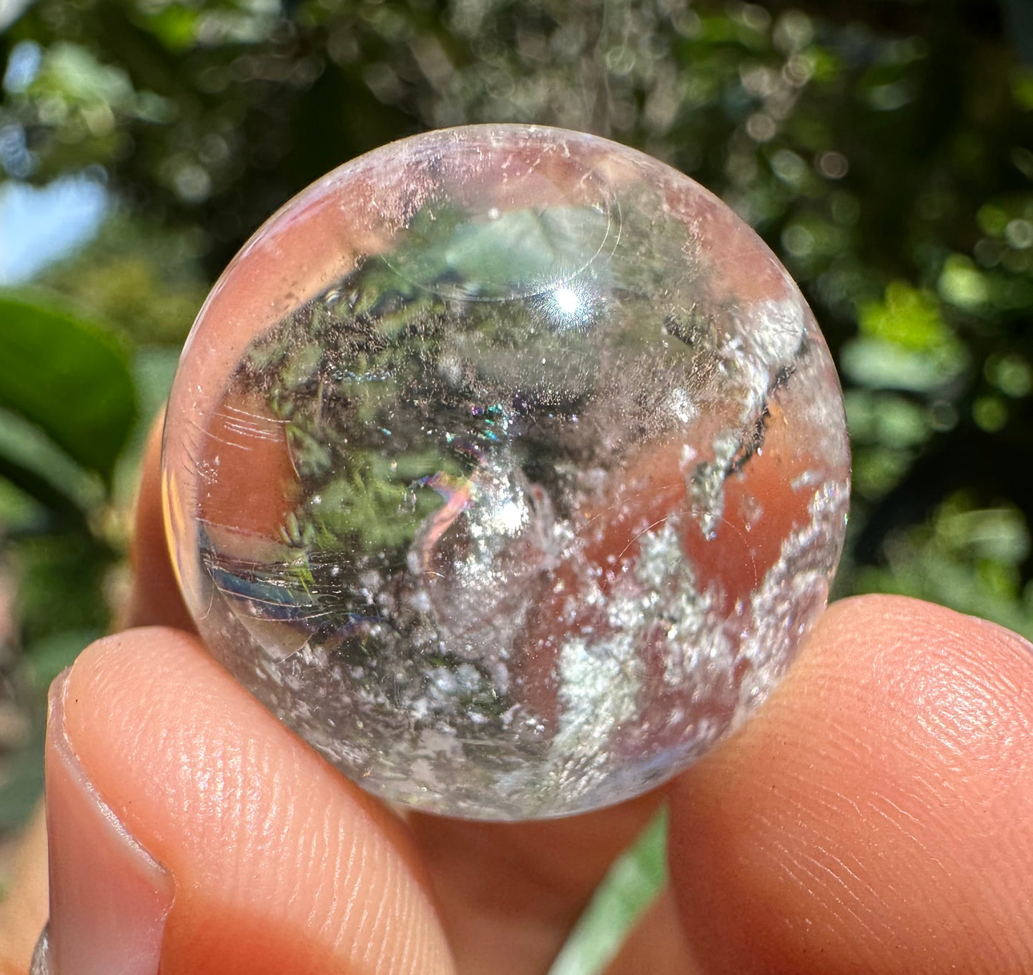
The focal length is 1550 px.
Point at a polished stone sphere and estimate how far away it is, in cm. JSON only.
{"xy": [504, 471], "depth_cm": 6.0}
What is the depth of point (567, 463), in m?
0.061
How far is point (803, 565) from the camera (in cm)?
6.6
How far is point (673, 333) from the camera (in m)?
0.062
